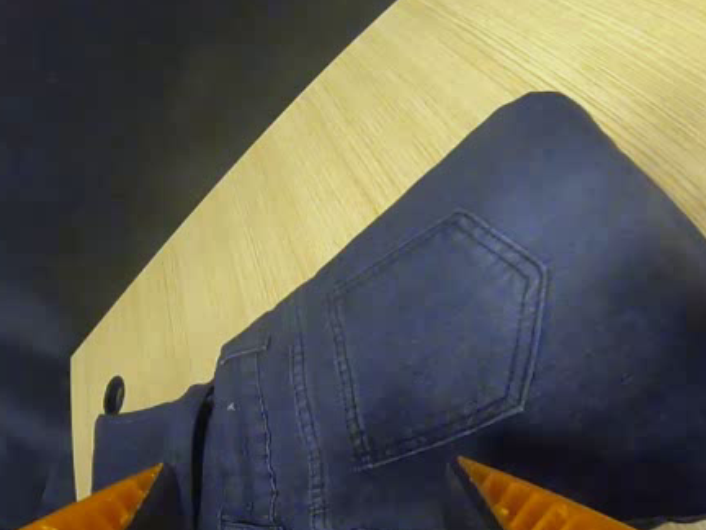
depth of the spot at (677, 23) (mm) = 234
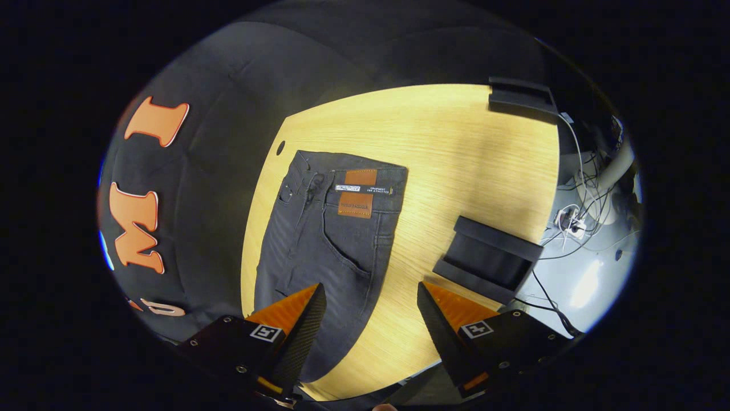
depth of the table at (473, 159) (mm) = 151
